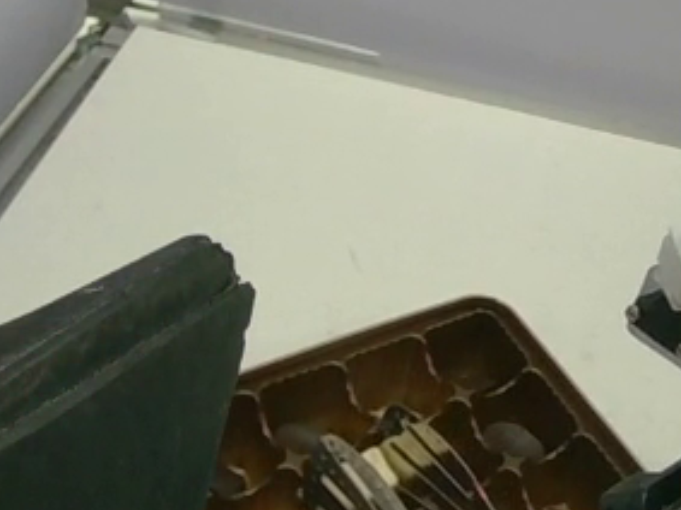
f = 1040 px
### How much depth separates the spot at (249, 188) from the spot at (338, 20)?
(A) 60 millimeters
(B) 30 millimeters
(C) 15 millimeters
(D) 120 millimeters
(D) 120 millimeters

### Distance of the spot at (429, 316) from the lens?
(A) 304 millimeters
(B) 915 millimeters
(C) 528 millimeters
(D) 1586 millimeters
(C) 528 millimeters

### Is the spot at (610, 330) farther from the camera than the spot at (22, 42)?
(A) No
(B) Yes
(A) No

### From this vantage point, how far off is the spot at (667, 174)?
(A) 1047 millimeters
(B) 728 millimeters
(B) 728 millimeters

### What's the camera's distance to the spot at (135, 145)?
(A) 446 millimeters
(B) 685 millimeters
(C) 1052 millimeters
(B) 685 millimeters

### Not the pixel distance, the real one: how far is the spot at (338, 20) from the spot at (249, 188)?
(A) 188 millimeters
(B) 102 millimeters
(A) 188 millimeters

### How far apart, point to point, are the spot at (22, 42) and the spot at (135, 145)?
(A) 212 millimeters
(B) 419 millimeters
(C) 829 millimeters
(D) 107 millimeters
(D) 107 millimeters

